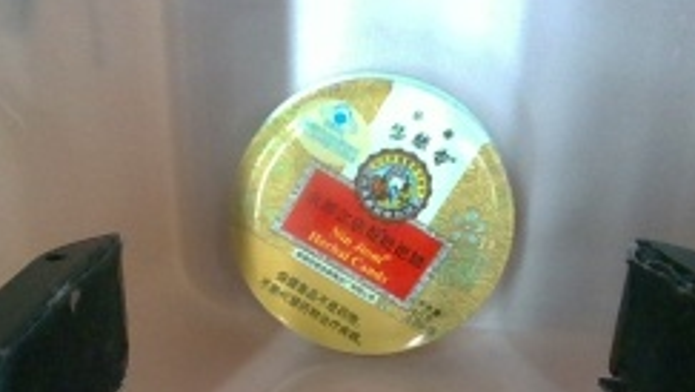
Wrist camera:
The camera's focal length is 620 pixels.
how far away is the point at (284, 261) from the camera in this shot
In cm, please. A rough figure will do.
about 16 centimetres
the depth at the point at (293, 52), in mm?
about 168 millimetres
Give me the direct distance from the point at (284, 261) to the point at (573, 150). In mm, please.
about 81 millimetres
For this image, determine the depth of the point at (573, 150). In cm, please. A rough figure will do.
about 17 centimetres
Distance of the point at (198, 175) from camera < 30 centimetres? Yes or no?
yes
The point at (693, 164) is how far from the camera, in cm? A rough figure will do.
about 17 centimetres
